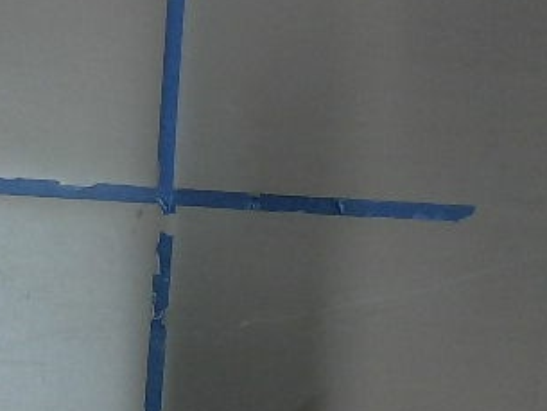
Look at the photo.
### From this vantage point, how far off is pixel <463, 343>?
a: 13 cm
b: 6 cm
c: 26 cm
d: 52 cm
d

### is the camera less than 20 cm away from pixel <2, 201>
a: No
b: Yes
a

### So how far away from us is pixel <384, 377> in this picture?
a: 52 cm
b: 109 cm
a

### How far do you reckon pixel <88, 158> is from pixel <515, 160>?
a: 25 cm
b: 105 cm
c: 12 cm
d: 52 cm
a

### Give an estimate of the distance between pixel <397, 336> and pixel <2, 201>.
a: 25 cm
b: 6 cm
c: 12 cm
d: 52 cm
a

### Let me check the distance from pixel <348, 320> to pixel <384, 377>.
a: 4 cm
b: 2 cm
a

### Need depth of pixel <88, 158> from the camera.
a: 48 cm
b: 31 cm
a

### What's the range from the camera to pixel <397, 336>?
a: 52 cm
b: 32 cm
c: 84 cm
a

